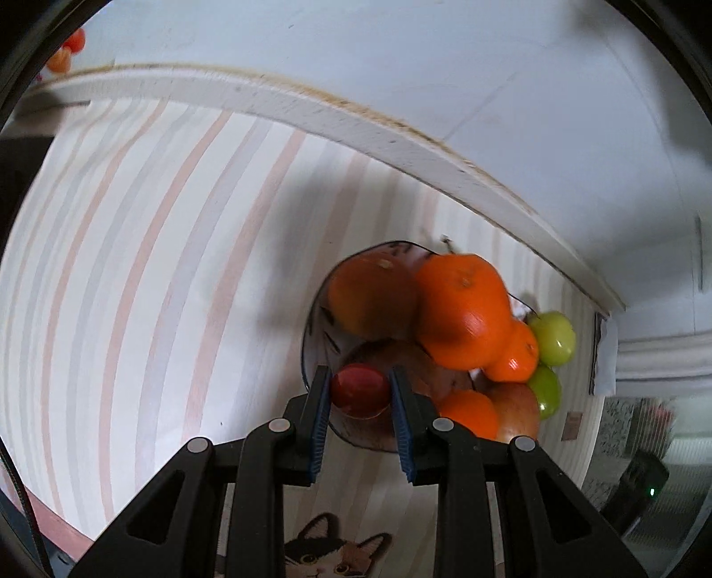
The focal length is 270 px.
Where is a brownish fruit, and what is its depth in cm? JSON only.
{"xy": [372, 294], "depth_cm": 14.7}
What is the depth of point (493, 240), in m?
0.278
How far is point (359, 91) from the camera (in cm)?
17.6
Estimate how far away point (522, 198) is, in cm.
24.5
